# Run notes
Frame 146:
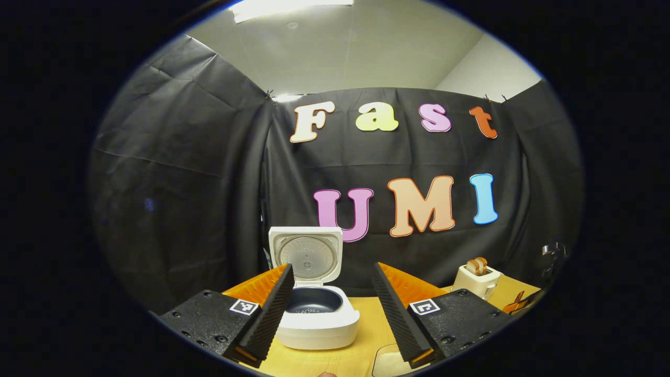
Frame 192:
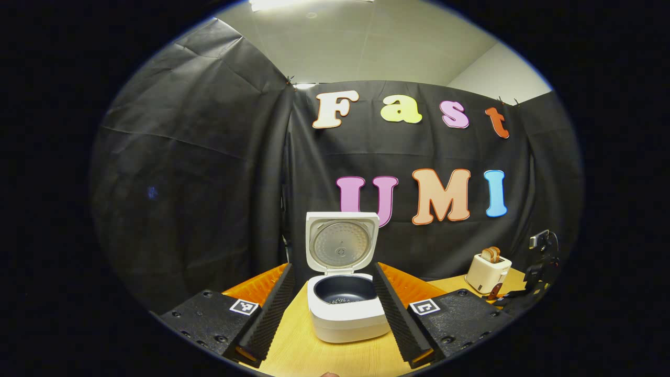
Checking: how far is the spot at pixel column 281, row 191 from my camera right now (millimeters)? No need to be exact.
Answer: 805 mm.
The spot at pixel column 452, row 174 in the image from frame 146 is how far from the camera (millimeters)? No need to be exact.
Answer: 659 mm.
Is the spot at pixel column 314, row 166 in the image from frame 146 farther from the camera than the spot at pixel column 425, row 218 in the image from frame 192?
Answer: Yes.
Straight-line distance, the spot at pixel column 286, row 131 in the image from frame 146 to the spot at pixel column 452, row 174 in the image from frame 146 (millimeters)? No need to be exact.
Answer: 959 mm.
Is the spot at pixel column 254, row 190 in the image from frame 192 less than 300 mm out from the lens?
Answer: No.
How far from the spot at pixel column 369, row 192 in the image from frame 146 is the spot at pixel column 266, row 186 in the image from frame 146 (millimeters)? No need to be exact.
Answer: 514 mm.
